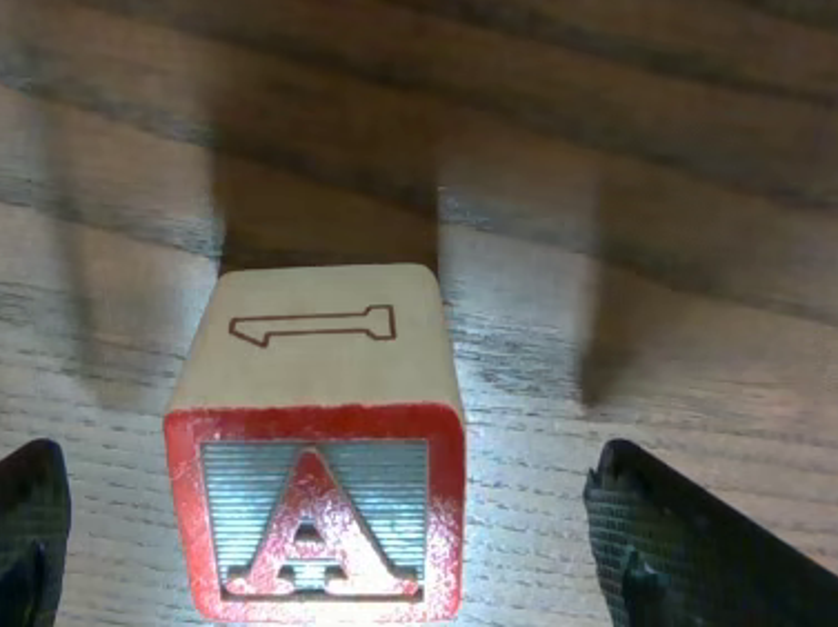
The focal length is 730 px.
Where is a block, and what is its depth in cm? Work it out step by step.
Position in the image: (312, 425)
Edges: (167, 443), (463, 443)
Apparent size = 463 − 167 = 296 px
True size ≈ 2.9 cm
Depth = focal length × true size / apparent size = 730 × 2.9 / 296 = 7.2 cm
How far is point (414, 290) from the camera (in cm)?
8.8
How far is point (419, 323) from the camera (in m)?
0.081
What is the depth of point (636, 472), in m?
0.083
